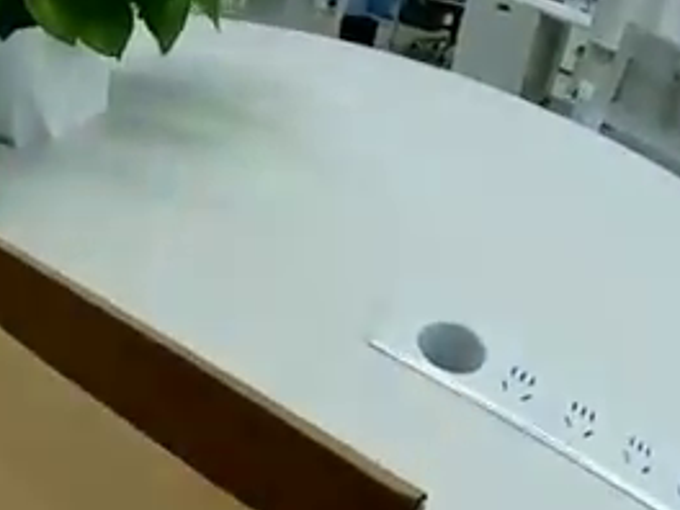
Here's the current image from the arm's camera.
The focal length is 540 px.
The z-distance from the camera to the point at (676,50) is 143.0 cm.
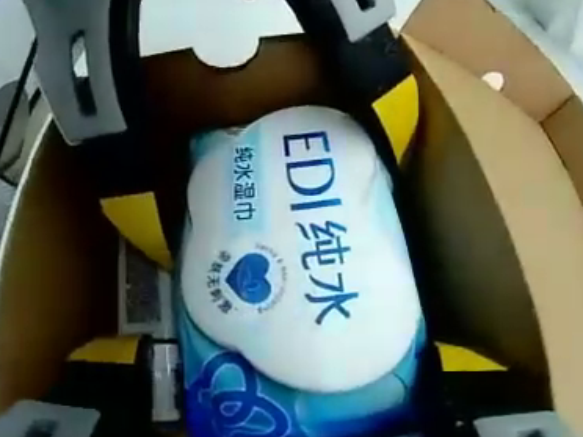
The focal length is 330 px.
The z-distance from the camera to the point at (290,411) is 9.0 cm.
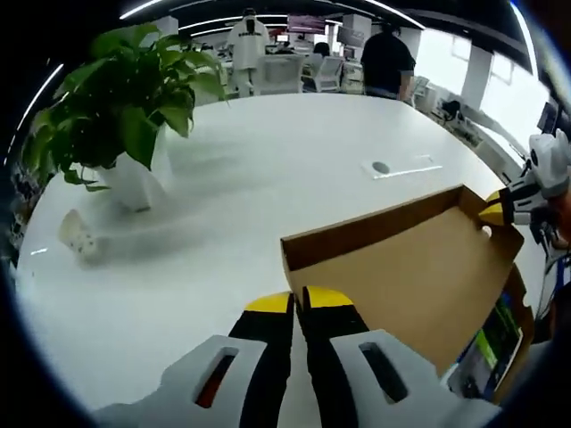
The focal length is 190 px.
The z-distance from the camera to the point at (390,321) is 12.7 cm.
